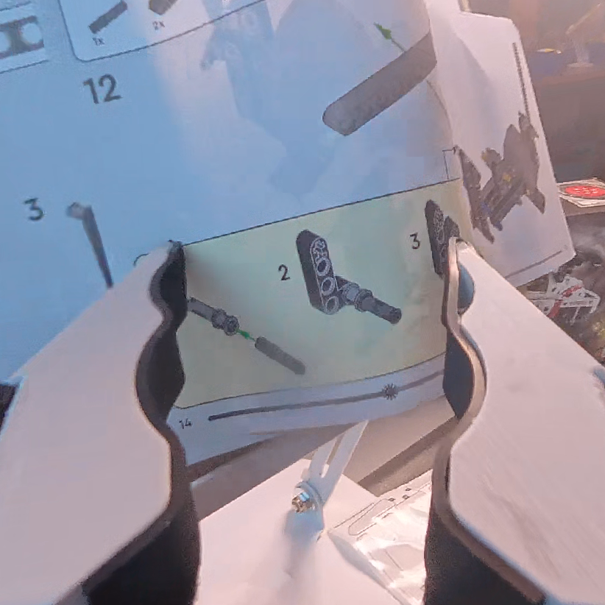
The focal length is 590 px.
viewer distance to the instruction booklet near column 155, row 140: 6.0 in
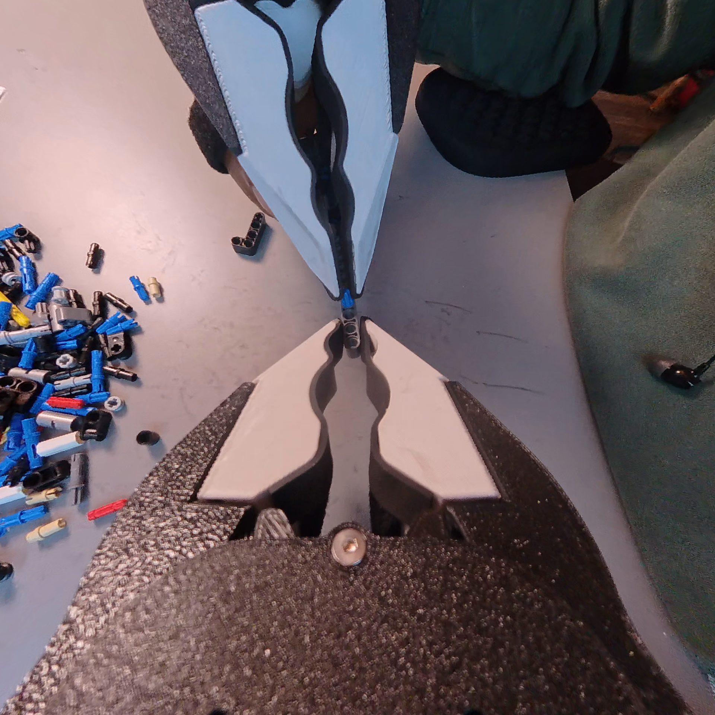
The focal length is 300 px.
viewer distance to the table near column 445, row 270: 8.8 in
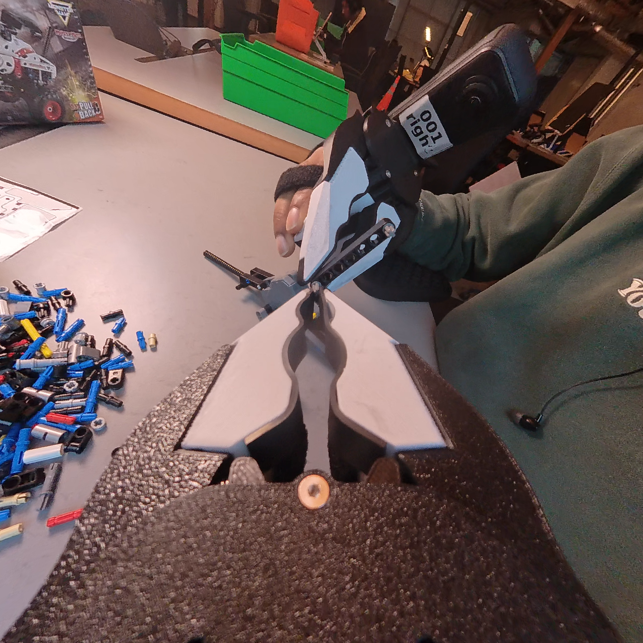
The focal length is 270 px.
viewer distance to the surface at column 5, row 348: 7.4 in
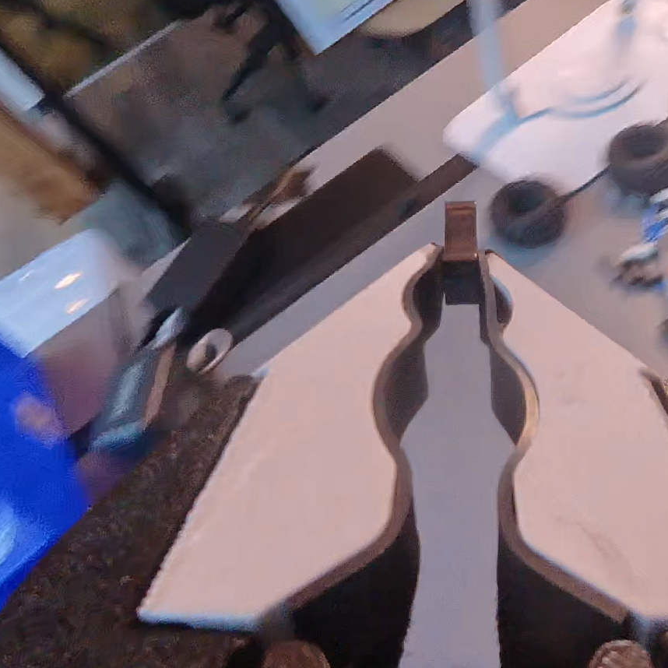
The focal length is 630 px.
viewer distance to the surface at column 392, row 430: 3.6 in
